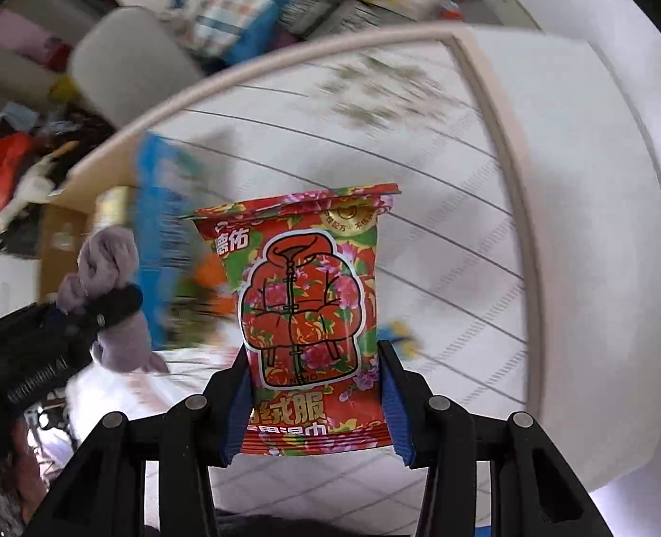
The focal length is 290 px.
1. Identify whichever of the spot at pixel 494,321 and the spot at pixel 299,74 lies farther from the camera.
the spot at pixel 299,74
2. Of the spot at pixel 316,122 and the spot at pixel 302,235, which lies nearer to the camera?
the spot at pixel 302,235
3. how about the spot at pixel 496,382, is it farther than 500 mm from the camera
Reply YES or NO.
NO
